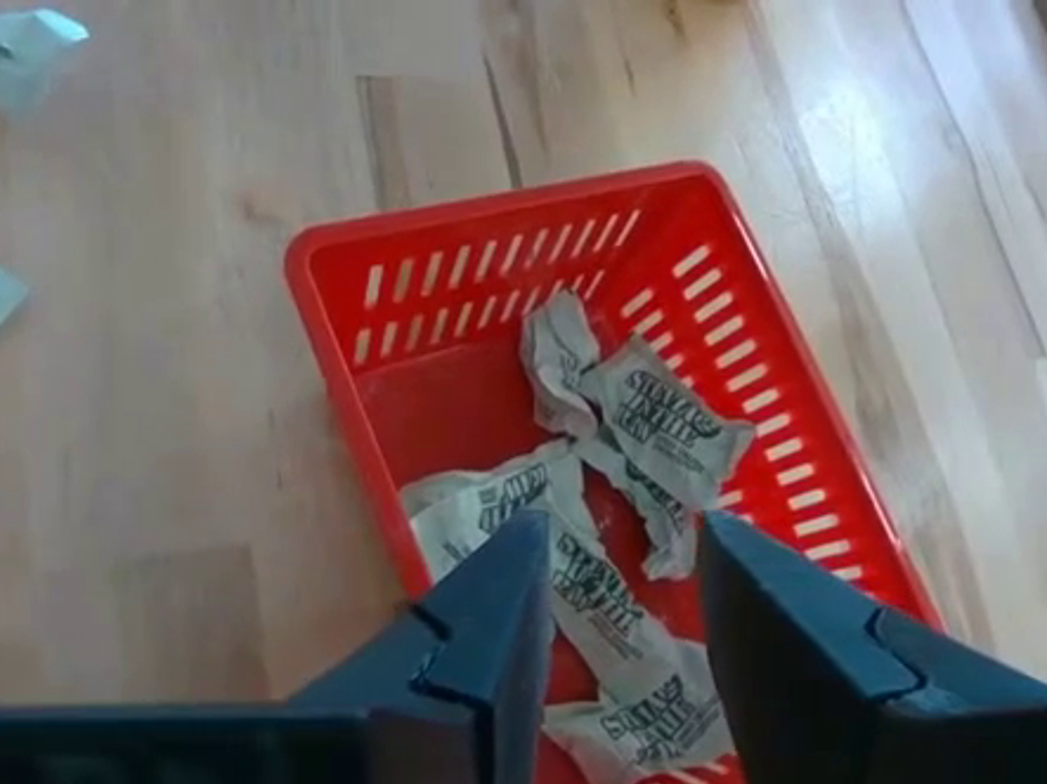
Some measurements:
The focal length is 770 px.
> Would you mind estimating how wide the packet at pixel (684, 447) is?
A) 41 mm B) 24 mm C) 70 mm D) 120 mm
B) 24 mm
> Estimate the actual length of the packet at pixel (684, 447).
A) 302 mm B) 47 mm C) 88 mm D) 163 mm
B) 47 mm
> Find the distance between the packet at pixel (684, 447) and the red basket at pixel (417, 282).
A) 127 mm B) 82 mm
B) 82 mm
> What's the distance from my viewpoint to the red basket at pixel (417, 282)?
A) 285 mm B) 466 mm C) 174 mm
C) 174 mm
